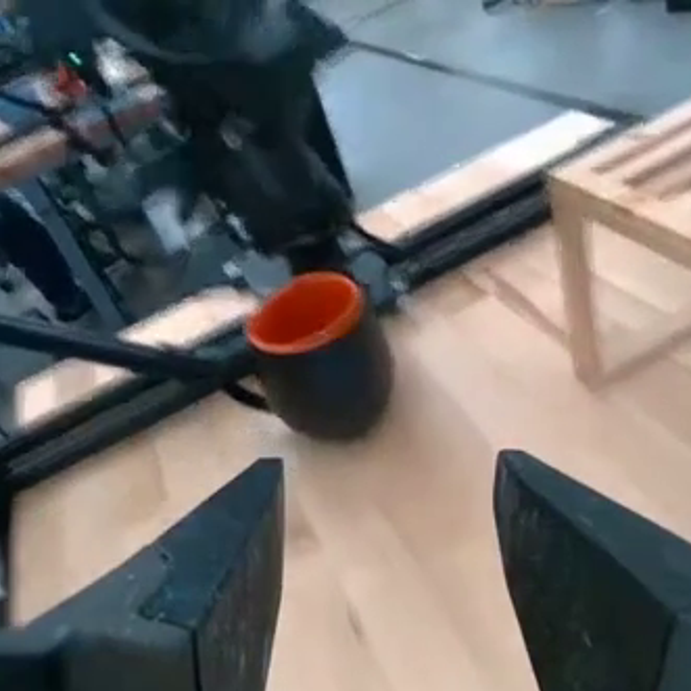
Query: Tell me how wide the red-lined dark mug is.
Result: 9.6 centimetres
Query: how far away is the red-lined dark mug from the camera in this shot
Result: 47.0 centimetres
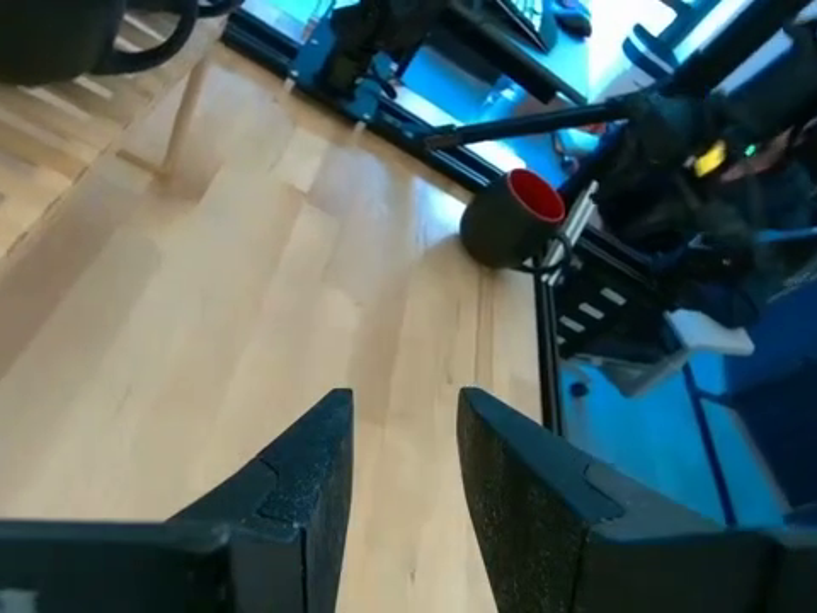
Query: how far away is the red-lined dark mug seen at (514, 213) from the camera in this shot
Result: 63.6 centimetres
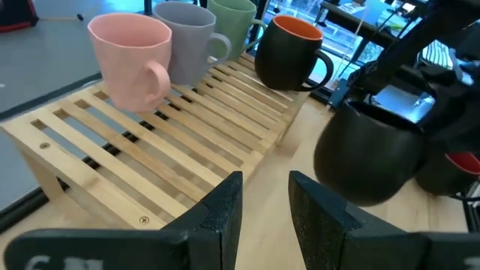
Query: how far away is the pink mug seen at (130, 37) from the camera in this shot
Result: 30.0 centimetres
